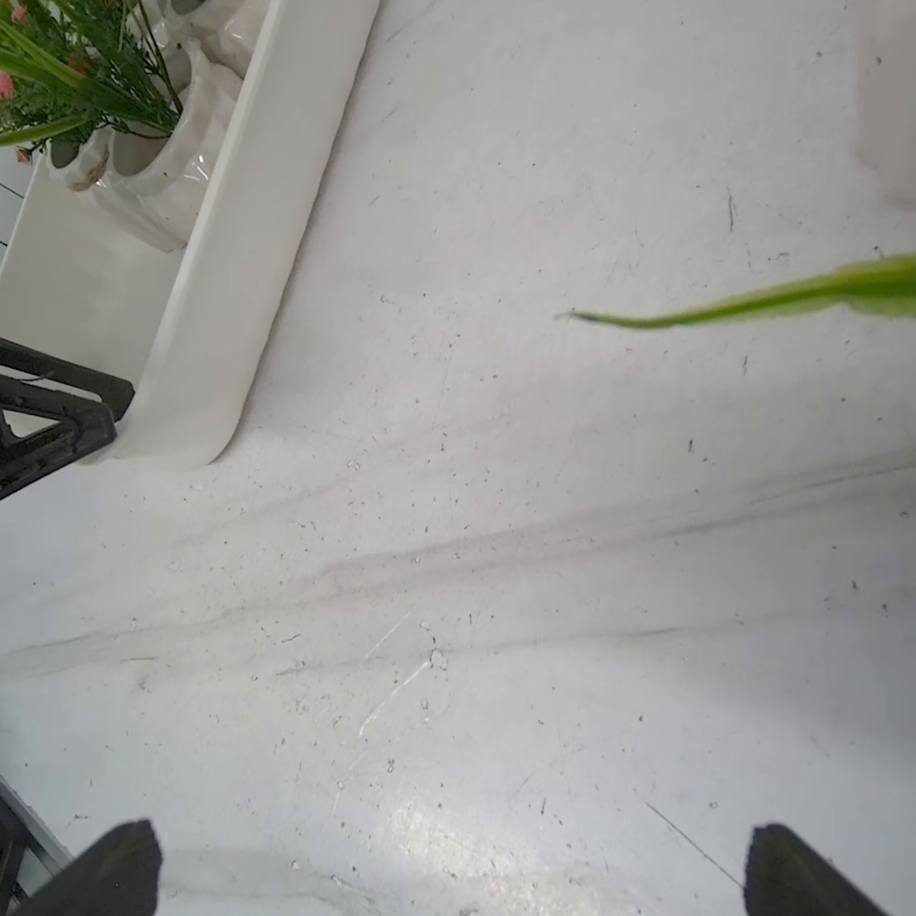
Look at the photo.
Input: what's the in-plane offset to the potted gypsophila at pixel [71, 70] from the tool tip's line
(in metres)
Output: left: 0.220 and up: 0.147
Input: Work out how far the potted gypsophila at pixel [71, 70] is from the camera's viewpoint. (in metres)
Output: 0.344
